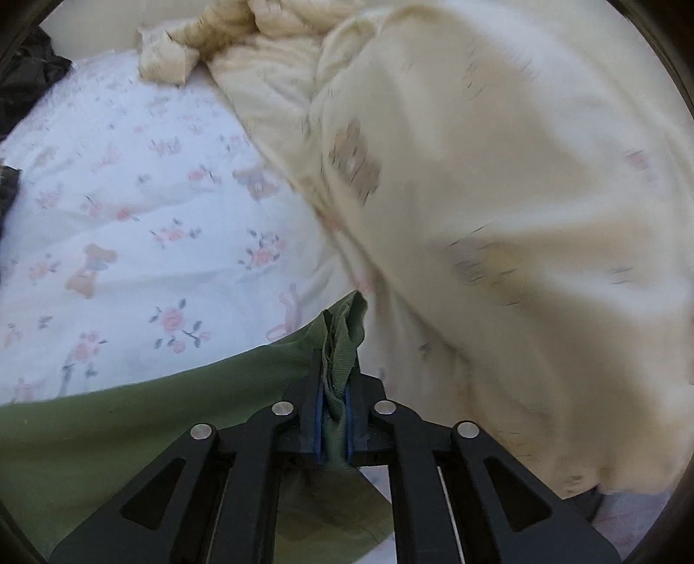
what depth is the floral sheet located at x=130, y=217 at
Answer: approximately 223 millimeters
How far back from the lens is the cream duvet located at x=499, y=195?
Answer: approximately 97 millimeters
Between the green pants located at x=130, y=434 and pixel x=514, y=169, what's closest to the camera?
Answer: pixel x=514, y=169
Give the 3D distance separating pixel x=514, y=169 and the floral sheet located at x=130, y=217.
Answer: approximately 333 millimeters
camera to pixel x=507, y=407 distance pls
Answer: approximately 180 millimeters
